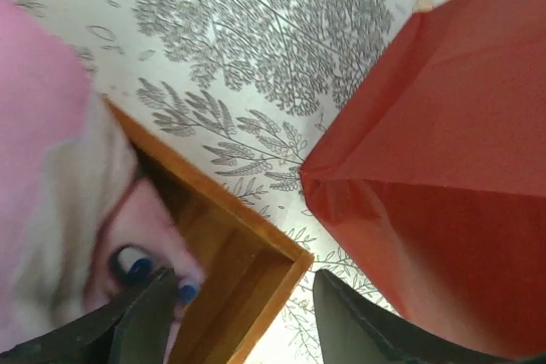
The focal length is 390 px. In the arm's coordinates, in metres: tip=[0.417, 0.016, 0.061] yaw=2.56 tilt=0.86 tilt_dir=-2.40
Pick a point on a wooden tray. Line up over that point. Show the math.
Wooden tray: at (253, 263)
Spot straight below the gripper: (220, 263)
Error right in the image ≈ 0.015 m
Error up in the image ≈ 0.000 m
Image right, in the arm's axes = (cos(yaw), sin(yaw)) = (cos(2.56), sin(2.56)) = (-0.836, 0.549)
Image up, in the arm's axes = (-sin(yaw), cos(yaw)) = (-0.549, -0.836)
Move = error right · image right + error up · image up = 0.015 · (-0.836, 0.549) + 0.000 · (-0.549, -0.836) = (-0.013, 0.008) m
Goal = tip + move = (0.417, 0.016) + (-0.013, 0.008) = (0.404, 0.024) m
Length of the move = √((-0.013)² + 0.008²) = 0.015 m
Already lined up (within 0.02 m)? 0.015 < 0.02, so yes
